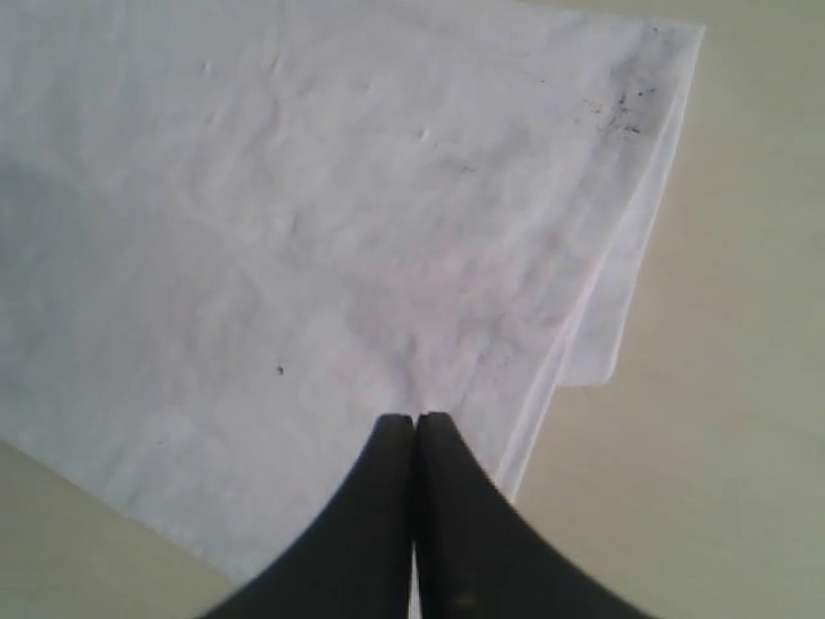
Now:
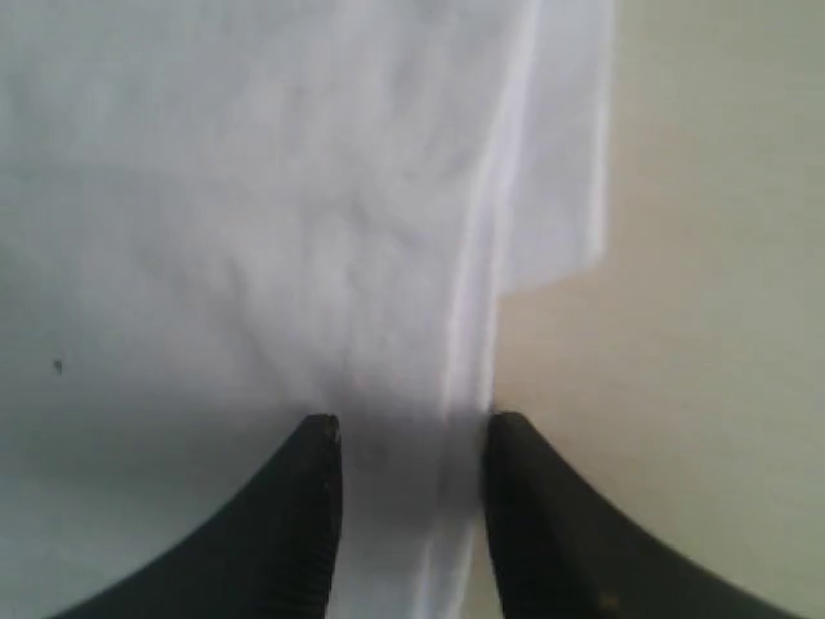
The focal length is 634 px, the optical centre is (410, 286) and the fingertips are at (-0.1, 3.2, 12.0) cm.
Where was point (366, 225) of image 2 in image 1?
[496, 336]
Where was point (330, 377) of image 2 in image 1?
[451, 408]
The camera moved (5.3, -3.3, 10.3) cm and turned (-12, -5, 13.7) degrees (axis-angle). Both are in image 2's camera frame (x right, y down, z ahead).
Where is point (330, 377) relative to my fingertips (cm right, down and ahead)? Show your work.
Same point in image 1: (451, 408)
Lens distortion: small
With the camera's turn undone = (451, 408) rotated by (12, 5, -13.7) degrees = (518, 256)
Shift in x = 518 − 330 = 188 px
Pixels from centre = 518 − 410 = 108 px
Depth = (focal length × move right − pixels from centre × move ahead) / shift = (634 × 5.3 − 108 × 10.3) / 188 = (3360.2 − 1112.4) / 188 = 2247.8 / 188 = 12.0 cm
Right of the camera = (x − centre x) × depth / focal length = (330 − 410) × 12.0 / 634 = -1.5 cm
Down from the camera = (y − centre y) × depth / focal length = (377 − 286) × 12.0 / 634 = 1.7 cm
From the fingertips = (right, down, depth) − fingertips = (-1.5, 1.7, 12.0) − (-0.1, 3.2, 12.0) = (-1.4, -1.5, 0.0) cm
Between the fingers? maybe
